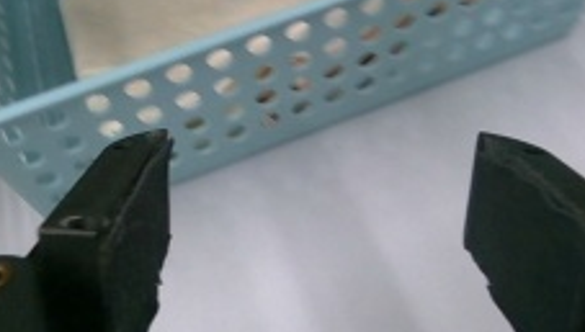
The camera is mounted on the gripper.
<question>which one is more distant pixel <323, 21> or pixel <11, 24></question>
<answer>pixel <11, 24></answer>
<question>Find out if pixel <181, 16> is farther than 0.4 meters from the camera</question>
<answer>nope</answer>
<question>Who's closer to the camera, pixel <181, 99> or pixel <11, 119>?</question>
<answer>pixel <11, 119></answer>
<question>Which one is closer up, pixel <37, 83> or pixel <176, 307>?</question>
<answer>pixel <176, 307></answer>
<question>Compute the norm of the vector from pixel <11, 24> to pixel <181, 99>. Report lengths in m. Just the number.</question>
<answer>0.151</answer>
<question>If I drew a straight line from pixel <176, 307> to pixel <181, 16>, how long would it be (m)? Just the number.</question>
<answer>0.166</answer>
